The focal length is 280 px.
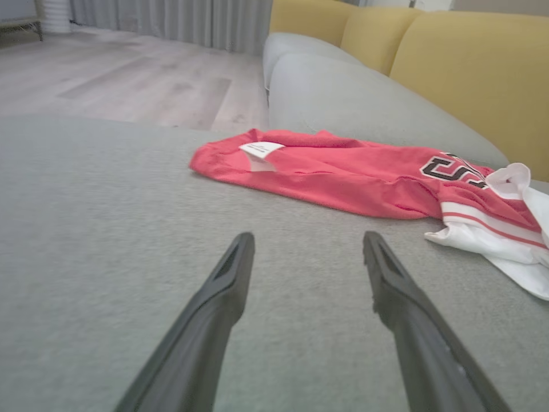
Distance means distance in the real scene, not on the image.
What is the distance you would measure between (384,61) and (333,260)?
1687 millimetres

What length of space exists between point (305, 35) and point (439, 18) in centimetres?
157.8

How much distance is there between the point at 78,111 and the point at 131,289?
1427mm

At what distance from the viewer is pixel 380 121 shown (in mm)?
612

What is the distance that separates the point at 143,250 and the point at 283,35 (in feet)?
7.870

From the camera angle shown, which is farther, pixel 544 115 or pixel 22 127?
pixel 544 115

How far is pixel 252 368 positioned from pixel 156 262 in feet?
0.286

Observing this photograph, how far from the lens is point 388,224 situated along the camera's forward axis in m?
0.234

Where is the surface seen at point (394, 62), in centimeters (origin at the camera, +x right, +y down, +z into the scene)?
(63.3, -76.1, 144.5)

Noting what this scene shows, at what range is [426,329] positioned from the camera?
0.062 metres

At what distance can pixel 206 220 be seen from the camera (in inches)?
8.42

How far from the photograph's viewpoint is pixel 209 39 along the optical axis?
3262mm

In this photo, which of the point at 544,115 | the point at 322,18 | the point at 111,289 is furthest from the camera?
the point at 322,18

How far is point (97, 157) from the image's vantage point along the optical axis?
10.94 inches

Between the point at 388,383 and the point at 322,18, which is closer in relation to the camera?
the point at 388,383

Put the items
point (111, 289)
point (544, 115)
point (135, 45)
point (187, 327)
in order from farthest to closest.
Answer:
1. point (135, 45)
2. point (544, 115)
3. point (111, 289)
4. point (187, 327)

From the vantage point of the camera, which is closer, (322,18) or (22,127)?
(22,127)

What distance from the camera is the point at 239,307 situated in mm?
85

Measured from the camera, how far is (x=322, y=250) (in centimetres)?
20.0

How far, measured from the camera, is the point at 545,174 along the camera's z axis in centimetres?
59.3

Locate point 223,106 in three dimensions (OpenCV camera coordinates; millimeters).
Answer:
(-281, -563, 1652)

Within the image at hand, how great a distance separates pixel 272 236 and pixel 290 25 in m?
2.765

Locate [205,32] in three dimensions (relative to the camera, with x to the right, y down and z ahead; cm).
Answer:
(-75.4, -190.5, 322.5)
